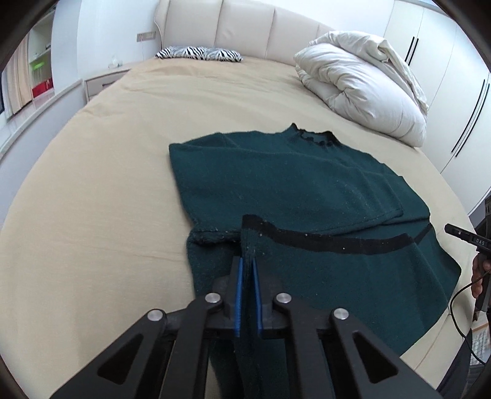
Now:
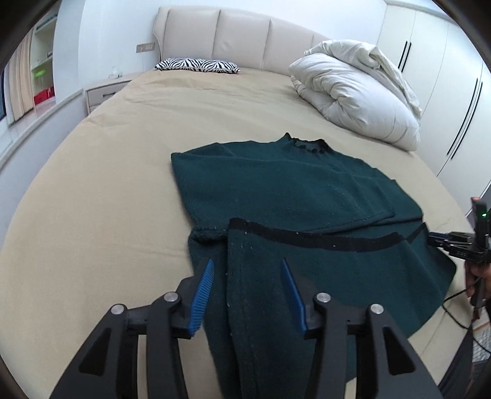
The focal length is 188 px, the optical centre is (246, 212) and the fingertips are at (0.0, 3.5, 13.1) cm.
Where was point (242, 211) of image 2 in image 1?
[247, 209]
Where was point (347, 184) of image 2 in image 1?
[356, 180]
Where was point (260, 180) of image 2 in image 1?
[267, 174]
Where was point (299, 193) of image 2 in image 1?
[308, 190]
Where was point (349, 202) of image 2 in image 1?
[359, 200]
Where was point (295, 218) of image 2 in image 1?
[304, 217]
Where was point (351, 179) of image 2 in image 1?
[360, 175]
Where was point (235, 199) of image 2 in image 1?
[239, 196]
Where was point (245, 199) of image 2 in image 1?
[250, 196]
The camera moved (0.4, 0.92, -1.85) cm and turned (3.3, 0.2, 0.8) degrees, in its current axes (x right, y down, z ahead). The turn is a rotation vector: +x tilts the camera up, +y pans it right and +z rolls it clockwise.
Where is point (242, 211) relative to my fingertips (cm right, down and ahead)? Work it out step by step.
Same point in image 1: (247, 209)
Lens distortion: small
Corrected for the turn = (247, 209) rotated by (-3.3, -0.2, -0.8) degrees = (246, 220)
Disparity in y = 220 - 211 = 9 px, too small to triangulate
Depth ≈ 19.3 cm
Right of the camera = (x - centre x) · depth / focal length = (242 - 246) · 19.3 / 188 = -0.4 cm
Down from the camera = (y - centre y) · depth / focal length = (211 - 212) · 19.3 / 188 = -0.1 cm
From the fingertips = (right, down, depth) - fingertips = (-0.4, -0.1, 19.3) - (0.0, 3.5, 13.1) = (-0.4, -3.6, 6.2) cm
Between the fingers? no
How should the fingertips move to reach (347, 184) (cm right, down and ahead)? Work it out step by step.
Same point in image 1: (356, 180)
Lens distortion: too large to triangulate
Depth ≈ 27.6 cm
Right of the camera ≈ 16.7 cm
Down from the camera ≈ -4.6 cm
From the fingertips = (right, down, depth) - fingertips = (16.7, -4.6, 27.6) - (0.0, 3.5, 13.1) = (16.7, -8.1, 14.5) cm
Between the fingers? no
